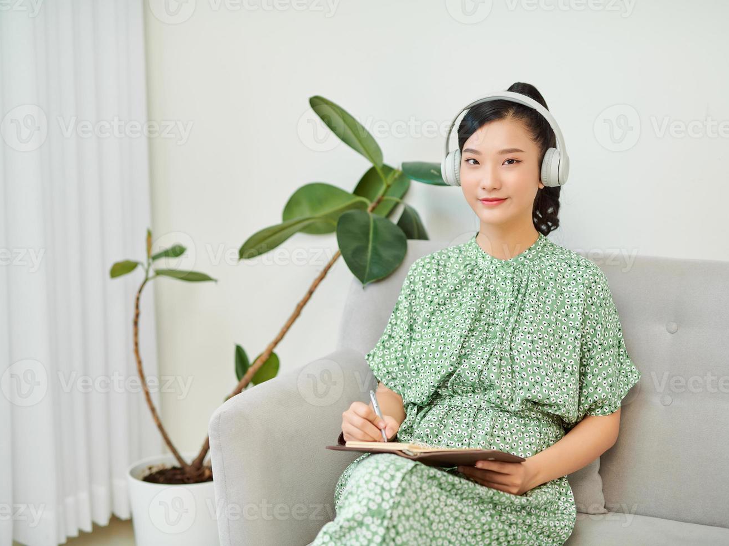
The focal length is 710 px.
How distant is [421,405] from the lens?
55.6 inches

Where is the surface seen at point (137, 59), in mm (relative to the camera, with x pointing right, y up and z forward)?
(-723, 682, 2245)

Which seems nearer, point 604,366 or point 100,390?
point 604,366

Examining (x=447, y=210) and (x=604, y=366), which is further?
(x=447, y=210)

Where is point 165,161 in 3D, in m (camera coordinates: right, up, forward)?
(-0.67, 0.38, 2.38)

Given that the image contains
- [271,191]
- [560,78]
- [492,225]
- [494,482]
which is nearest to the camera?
[494,482]

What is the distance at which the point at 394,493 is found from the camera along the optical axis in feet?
3.22

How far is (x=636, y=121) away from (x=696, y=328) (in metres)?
0.60

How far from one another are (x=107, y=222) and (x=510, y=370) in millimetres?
1413

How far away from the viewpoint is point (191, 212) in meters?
2.38

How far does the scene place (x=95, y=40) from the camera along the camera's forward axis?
211cm

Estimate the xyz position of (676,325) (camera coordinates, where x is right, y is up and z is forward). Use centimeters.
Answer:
(64, -11, 145)

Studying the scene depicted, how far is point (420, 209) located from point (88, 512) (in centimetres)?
135

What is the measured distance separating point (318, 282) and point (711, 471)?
3.46 feet

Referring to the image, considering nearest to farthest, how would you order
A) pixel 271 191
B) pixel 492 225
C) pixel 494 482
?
pixel 494 482 < pixel 492 225 < pixel 271 191

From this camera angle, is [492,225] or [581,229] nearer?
[492,225]

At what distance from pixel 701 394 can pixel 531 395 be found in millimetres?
392

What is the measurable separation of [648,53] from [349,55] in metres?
0.83

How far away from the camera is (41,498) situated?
1946 mm

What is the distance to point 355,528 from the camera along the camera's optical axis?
986 mm

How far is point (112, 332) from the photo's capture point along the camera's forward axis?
221 centimetres

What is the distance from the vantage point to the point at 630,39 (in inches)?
69.7

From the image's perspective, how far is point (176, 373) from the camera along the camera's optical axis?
2.48 meters
